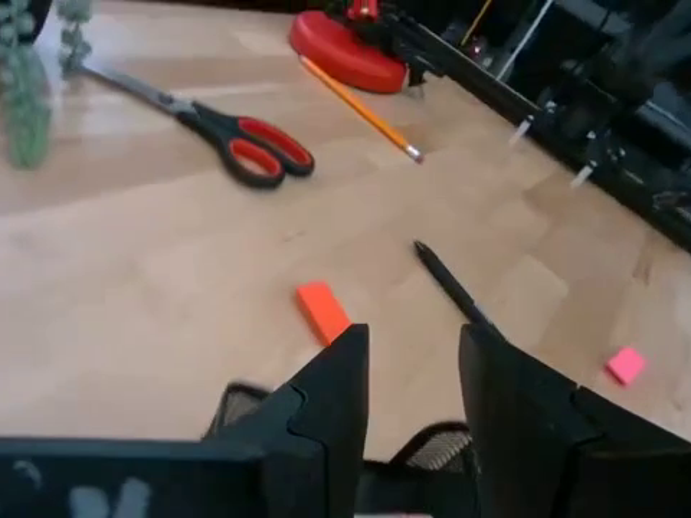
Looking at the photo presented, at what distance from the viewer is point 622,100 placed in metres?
0.604

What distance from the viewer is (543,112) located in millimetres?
688

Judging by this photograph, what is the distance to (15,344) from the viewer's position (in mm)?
187

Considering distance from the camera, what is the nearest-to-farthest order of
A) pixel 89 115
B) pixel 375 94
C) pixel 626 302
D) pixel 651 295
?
pixel 89 115
pixel 626 302
pixel 651 295
pixel 375 94

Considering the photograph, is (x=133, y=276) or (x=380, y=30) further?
(x=380, y=30)

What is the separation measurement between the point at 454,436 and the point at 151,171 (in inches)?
9.15

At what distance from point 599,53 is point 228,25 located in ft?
1.533

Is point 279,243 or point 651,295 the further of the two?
point 651,295

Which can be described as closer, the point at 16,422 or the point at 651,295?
the point at 16,422

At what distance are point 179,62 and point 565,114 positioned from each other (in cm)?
51.5

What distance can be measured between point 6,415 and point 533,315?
12.68 inches

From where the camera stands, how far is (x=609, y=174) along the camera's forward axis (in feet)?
2.082

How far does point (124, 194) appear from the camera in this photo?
0.269m

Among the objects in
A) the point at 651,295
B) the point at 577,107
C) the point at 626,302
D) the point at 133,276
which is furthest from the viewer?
the point at 577,107

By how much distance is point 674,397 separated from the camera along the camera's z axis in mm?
352

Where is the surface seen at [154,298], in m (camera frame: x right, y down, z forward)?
(-0.093, 0.019, 0.229)

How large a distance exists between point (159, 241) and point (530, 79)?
94.8 cm

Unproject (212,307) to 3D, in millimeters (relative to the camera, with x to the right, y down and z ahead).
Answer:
(-68, 25, 239)

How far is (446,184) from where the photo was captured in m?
0.449

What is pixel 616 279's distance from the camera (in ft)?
1.500

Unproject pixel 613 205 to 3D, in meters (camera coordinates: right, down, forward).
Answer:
(0.363, -0.073, 0.618)

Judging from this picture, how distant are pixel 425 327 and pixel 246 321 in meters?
0.115

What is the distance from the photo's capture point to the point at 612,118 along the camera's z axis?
627mm
